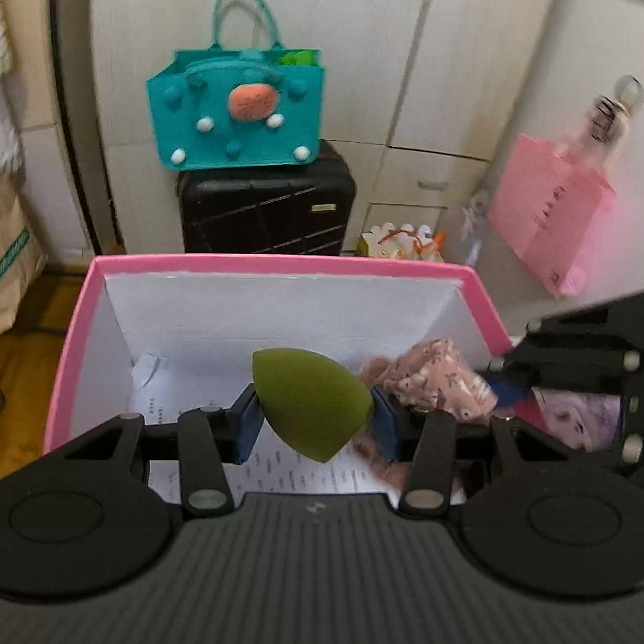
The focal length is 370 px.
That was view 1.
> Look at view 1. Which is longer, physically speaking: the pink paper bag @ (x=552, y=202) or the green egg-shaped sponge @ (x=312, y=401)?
the pink paper bag
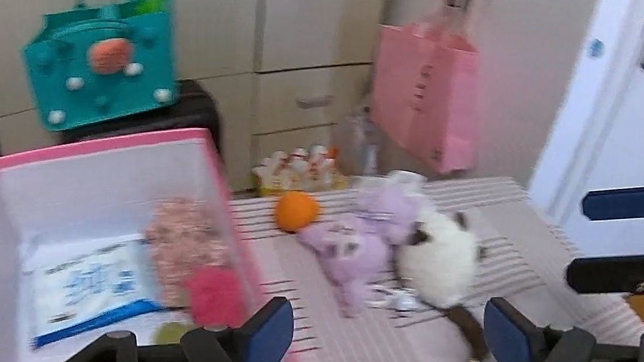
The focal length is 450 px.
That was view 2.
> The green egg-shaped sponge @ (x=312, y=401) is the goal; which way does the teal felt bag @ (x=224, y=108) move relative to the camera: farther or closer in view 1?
closer
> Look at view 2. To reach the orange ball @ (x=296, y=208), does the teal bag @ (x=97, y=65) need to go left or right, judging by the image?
right
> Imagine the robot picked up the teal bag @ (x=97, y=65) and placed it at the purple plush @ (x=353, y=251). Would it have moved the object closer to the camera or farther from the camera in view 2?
closer
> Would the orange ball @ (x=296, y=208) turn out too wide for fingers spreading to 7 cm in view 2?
no
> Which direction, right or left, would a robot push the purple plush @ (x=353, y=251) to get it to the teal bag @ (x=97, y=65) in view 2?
left
